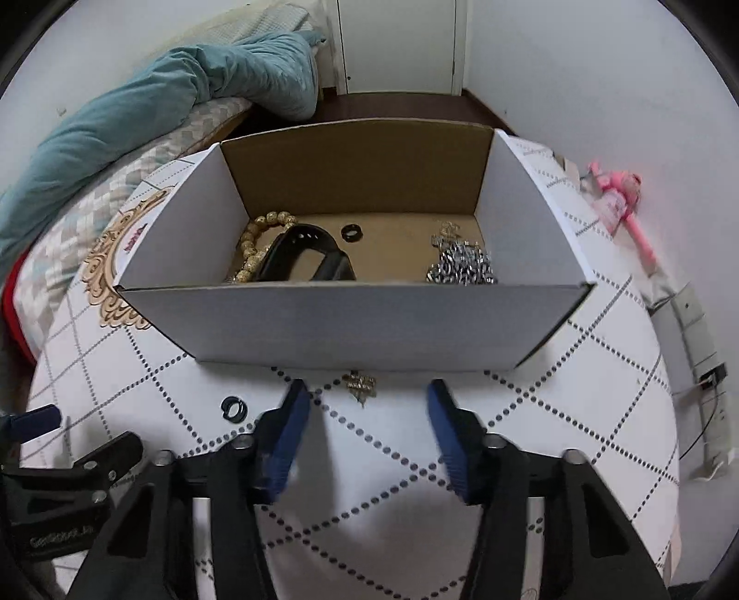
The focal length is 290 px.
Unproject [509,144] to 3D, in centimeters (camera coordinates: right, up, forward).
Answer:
(7.5, 9.0, 11.8)

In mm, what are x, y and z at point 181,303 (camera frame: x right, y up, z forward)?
(-67, 4, 87)

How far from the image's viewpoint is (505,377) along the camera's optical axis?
5.03 inches

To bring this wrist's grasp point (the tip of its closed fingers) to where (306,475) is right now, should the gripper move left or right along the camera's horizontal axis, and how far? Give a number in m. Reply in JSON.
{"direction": "left", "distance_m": 0.028}

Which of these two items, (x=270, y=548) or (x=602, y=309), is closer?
(x=270, y=548)

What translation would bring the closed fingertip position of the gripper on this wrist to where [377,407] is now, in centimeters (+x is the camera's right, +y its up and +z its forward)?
(0.3, -0.6, -0.4)

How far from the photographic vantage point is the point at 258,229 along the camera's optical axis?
185mm

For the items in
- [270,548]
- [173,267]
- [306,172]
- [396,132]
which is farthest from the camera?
[306,172]

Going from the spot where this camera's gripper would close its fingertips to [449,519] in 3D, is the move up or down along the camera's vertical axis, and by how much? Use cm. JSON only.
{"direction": "down", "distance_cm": 5.2}

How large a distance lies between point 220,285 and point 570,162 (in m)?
0.440

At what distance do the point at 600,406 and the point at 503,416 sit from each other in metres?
0.065

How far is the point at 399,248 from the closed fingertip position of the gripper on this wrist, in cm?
9.0

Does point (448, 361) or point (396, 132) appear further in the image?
point (396, 132)

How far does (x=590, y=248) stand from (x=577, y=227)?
23 millimetres

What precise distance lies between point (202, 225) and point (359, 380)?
0.124 metres

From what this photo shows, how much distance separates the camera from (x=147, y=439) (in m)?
0.115

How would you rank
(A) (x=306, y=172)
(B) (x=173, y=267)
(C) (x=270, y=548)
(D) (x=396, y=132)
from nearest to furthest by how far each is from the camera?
(C) (x=270, y=548), (B) (x=173, y=267), (D) (x=396, y=132), (A) (x=306, y=172)

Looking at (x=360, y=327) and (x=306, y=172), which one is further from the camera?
(x=306, y=172)

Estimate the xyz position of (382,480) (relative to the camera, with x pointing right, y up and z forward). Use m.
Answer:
(0.007, -0.072, 0.108)

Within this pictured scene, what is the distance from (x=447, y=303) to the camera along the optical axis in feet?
0.264

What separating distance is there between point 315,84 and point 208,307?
1.523 m

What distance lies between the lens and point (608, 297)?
0.146 m

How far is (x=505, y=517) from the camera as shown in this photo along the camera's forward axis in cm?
4.7

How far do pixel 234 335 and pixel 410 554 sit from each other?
0.393 feet

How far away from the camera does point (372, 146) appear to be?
149 millimetres

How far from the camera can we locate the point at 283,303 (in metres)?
0.084

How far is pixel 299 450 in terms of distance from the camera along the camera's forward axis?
0.380 feet
